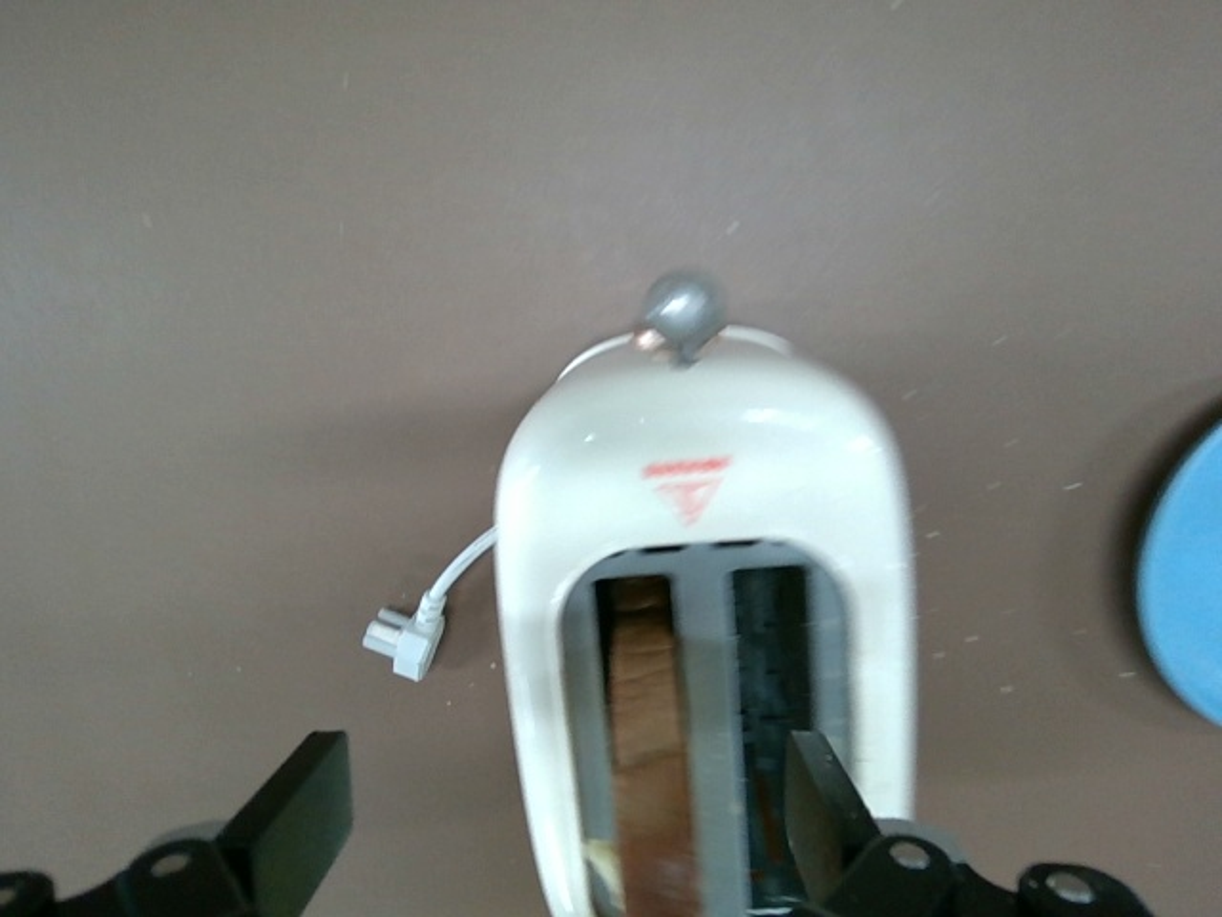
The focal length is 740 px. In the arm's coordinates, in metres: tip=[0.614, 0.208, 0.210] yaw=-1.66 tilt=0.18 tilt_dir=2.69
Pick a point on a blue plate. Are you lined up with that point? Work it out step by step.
Blue plate: pixel (1180, 553)
Spot straight below the gripper: (597, 612)
Error right in the picture ≈ 0.276 m
Error up in the picture ≈ -0.037 m (as if seen from straight overhead; perspective puts the point's pixel above the landing spot)
Picture right, in the arm's axes = (cos(yaw), sin(yaw)) = (cos(-1.66), sin(-1.66)) = (-0.089, -0.996)
Picture up, in the arm's axes = (-sin(yaw), cos(yaw)) = (0.996, -0.089)
Move = error right × picture right + error up × picture up = 0.276 × (-0.089, -0.996) + (-0.037) × (0.996, -0.089) = (-0.061, -0.272) m
New position = tip + move = (0.614, 0.208) + (-0.061, -0.272) = (0.553, -0.064) m
Distance to move = √((-0.061)² + (-0.272)²) = 0.279 m
Lined up (within 0.02 m)? 0.279 ≥ 0.02, so no
